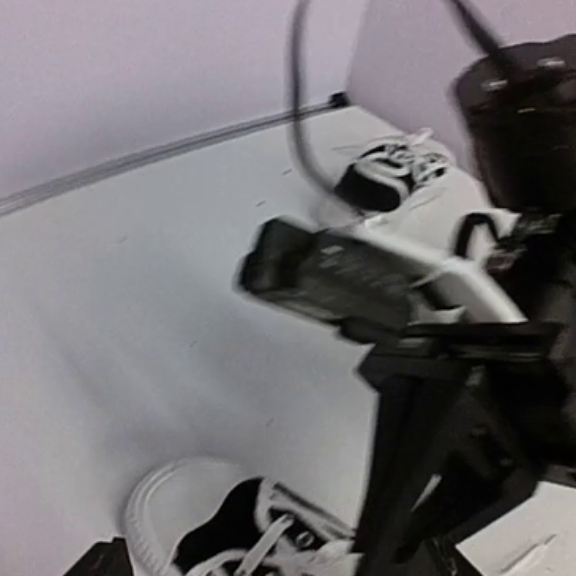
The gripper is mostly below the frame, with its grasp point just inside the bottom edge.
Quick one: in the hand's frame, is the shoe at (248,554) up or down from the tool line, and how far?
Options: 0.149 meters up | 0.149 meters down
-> 0.149 meters down
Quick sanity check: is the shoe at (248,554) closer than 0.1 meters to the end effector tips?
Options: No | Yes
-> No
